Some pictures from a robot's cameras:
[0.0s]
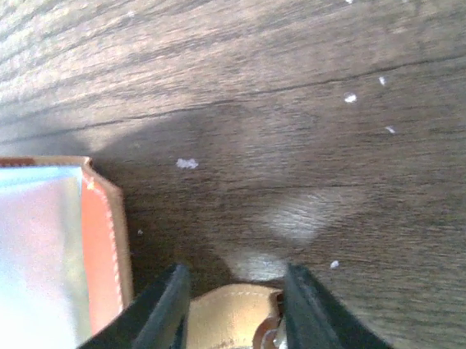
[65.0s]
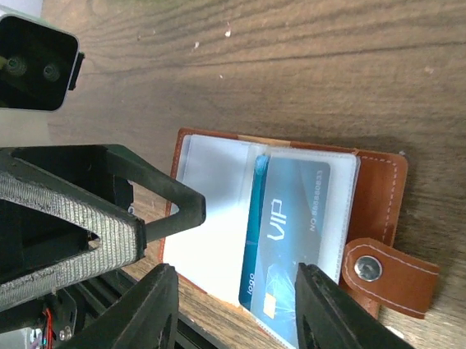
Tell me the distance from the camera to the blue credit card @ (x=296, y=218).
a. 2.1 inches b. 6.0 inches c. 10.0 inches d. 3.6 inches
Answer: b
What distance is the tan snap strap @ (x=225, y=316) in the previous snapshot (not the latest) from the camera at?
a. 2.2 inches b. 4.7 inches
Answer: b
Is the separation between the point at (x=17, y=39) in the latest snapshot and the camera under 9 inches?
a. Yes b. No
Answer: a
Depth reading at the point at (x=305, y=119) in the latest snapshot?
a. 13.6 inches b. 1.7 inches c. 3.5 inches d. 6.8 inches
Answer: d
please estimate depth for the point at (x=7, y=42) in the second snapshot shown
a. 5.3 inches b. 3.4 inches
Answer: a
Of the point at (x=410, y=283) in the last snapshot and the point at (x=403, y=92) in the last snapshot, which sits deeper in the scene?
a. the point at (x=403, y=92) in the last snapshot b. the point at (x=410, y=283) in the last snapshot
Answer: a
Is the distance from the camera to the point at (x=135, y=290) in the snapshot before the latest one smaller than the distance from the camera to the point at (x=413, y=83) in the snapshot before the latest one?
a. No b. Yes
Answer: a
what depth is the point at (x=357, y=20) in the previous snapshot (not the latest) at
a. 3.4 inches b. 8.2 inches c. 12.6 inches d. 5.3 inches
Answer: a
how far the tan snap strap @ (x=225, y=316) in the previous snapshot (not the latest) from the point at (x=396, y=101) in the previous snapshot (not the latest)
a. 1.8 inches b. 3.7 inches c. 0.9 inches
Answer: b
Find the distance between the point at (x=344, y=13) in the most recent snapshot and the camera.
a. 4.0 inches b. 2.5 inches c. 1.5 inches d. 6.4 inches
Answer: d
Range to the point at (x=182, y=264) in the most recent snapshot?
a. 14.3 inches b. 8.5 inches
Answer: b
